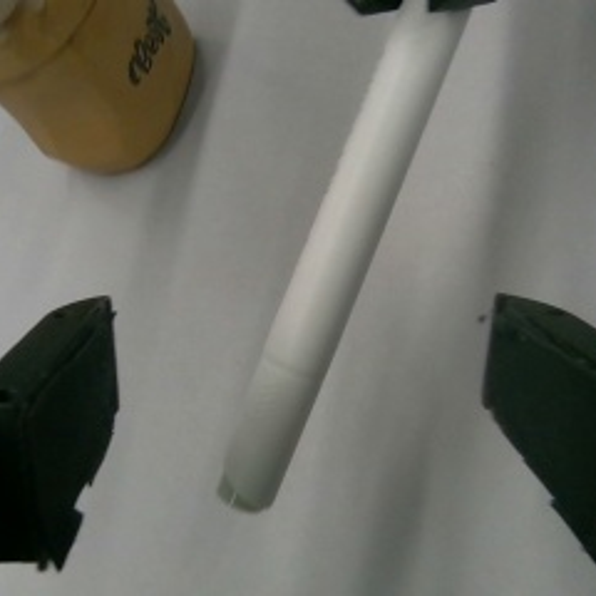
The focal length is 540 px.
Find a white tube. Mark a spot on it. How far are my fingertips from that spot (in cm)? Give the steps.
Where the fingertips would meet: pixel (292, 334), depth ≈ 11.4 cm
White tube: pixel (425, 31), depth ≈ 10.1 cm
Forward = object depth − fingertip depth = 10.1 − 11.4 = -1.3 cm
Right of the fingertips ≈ 2.4 cm
Down from the fingertips ≈ -5.8 cm
Straight-line distance = √(forward² + right² + down²) = √((-1.3)² + 2.4² + (-5.8)²) = 6.4 cm
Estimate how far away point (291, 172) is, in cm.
19.7
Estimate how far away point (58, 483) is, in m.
0.07
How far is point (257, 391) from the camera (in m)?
0.10
